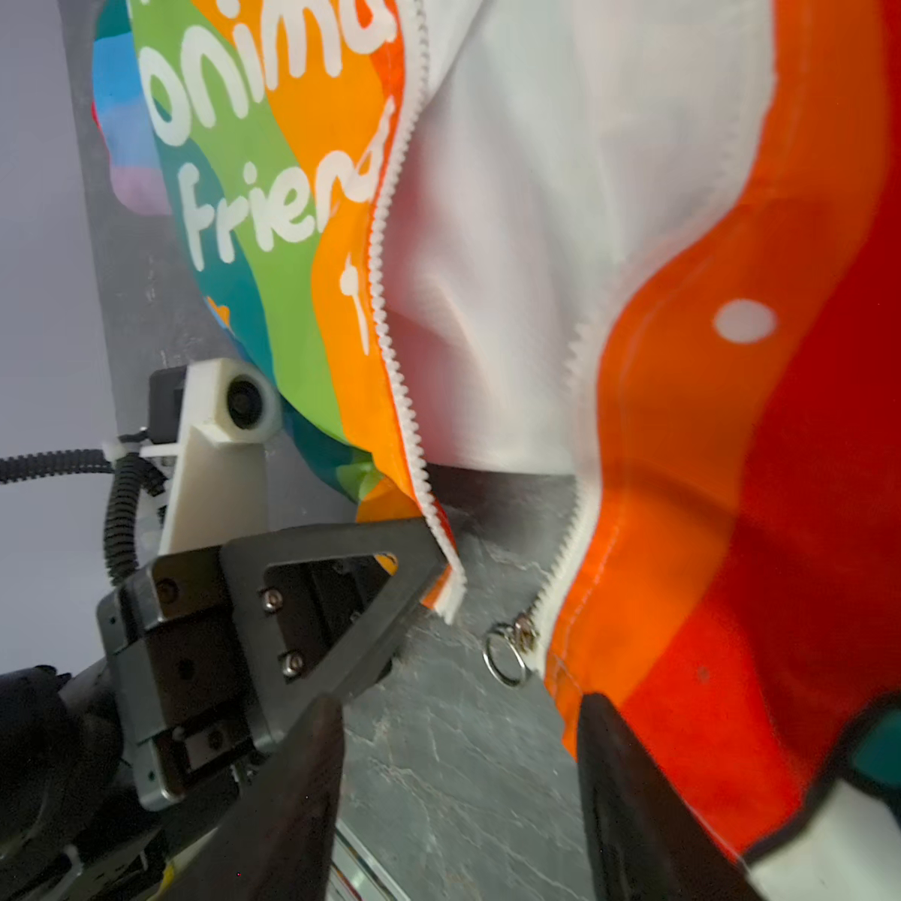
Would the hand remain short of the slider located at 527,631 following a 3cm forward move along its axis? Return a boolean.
True
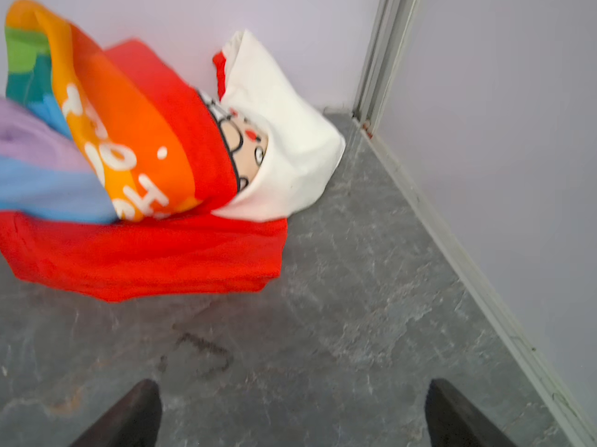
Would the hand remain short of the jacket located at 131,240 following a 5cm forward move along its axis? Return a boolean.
True
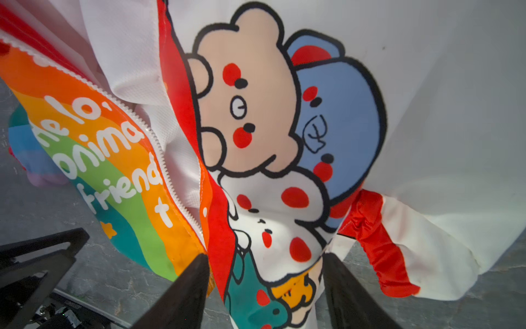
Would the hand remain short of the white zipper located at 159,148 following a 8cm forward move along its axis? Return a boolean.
True
